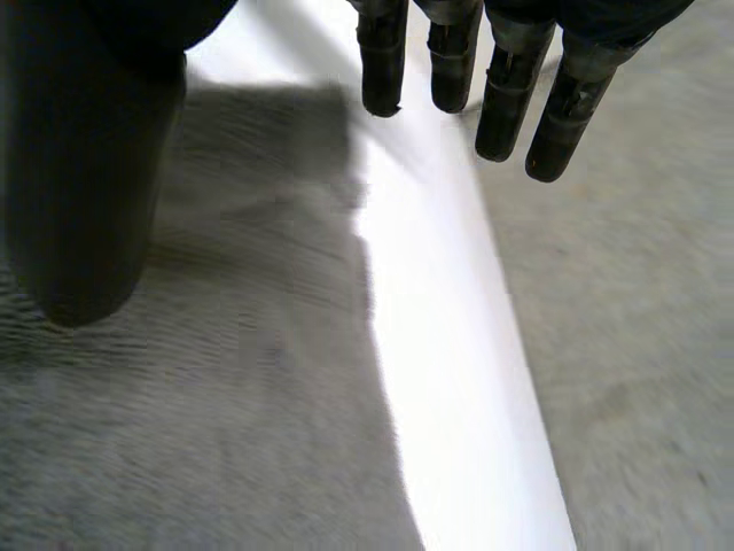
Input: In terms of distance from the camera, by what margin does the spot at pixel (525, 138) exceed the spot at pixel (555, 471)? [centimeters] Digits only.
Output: 19.3
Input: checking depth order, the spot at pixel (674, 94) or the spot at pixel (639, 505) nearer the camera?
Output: spot at pixel (639, 505)
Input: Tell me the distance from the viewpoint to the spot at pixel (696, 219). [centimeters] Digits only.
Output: 62.8
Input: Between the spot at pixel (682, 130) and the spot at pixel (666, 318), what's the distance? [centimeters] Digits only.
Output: 29.0
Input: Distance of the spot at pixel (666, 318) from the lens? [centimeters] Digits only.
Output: 61.3
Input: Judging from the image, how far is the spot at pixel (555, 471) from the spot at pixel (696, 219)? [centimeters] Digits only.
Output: 40.5
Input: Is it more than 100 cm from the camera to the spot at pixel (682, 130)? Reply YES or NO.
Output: NO.
